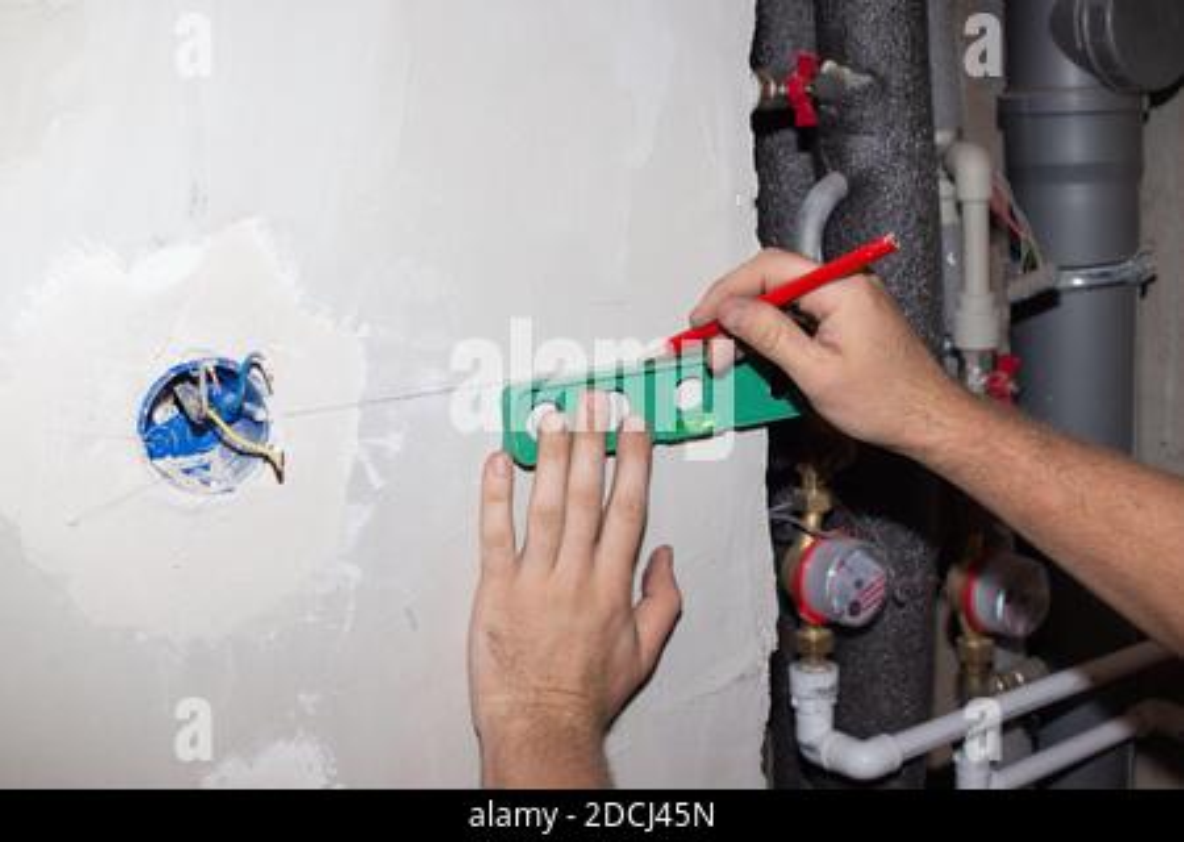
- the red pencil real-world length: 131 millimeters.
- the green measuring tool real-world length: 163 millimeters.
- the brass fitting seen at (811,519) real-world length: 76 millimeters.
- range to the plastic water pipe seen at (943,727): 1198 millimeters.
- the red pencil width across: 8 millimeters.
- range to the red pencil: 980 millimeters.
